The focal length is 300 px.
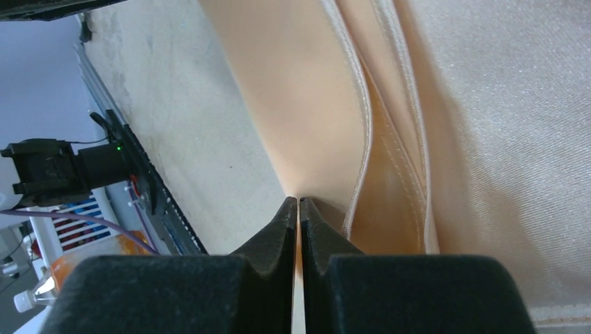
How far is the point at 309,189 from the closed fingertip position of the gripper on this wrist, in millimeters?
14

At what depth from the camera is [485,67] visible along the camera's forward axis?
0.088m

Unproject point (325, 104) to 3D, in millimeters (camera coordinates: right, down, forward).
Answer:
(11, -31, 137)

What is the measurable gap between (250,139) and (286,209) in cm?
9.1

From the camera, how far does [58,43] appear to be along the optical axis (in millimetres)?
561

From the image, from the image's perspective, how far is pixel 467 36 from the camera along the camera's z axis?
0.088 m

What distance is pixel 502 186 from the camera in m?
0.094

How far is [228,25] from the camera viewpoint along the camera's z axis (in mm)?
173

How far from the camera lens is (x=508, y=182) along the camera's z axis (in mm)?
92

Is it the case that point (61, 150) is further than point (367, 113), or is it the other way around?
point (61, 150)

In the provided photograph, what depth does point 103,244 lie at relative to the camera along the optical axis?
1.798 ft

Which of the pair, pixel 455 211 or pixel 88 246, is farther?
pixel 88 246

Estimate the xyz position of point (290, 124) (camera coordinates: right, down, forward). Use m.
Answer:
(-0.005, -0.025, 0.157)

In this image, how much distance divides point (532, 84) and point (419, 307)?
8.1 centimetres

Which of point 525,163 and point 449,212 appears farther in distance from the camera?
point 449,212

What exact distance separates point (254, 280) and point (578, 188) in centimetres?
9.1

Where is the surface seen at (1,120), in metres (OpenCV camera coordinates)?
(-0.588, -0.101, 0.587)

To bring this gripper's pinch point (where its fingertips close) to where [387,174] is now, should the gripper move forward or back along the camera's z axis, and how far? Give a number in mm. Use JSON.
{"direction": "back", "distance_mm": 28}

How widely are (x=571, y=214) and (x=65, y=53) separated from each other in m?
0.767

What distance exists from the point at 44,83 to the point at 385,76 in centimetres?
73.5

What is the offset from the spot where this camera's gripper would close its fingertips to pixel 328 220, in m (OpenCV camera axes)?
(0.016, 0.009, 0.004)

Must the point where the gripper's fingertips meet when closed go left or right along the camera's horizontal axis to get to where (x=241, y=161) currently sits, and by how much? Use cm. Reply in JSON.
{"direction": "left", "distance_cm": 4.2}

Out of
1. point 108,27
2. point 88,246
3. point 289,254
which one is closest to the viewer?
point 289,254

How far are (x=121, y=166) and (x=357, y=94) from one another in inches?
17.47

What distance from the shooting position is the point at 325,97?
13.6cm

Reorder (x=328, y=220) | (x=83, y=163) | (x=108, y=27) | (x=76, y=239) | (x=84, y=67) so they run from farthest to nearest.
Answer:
(x=76, y=239)
(x=84, y=67)
(x=83, y=163)
(x=108, y=27)
(x=328, y=220)

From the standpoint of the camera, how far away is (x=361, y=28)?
0.112m
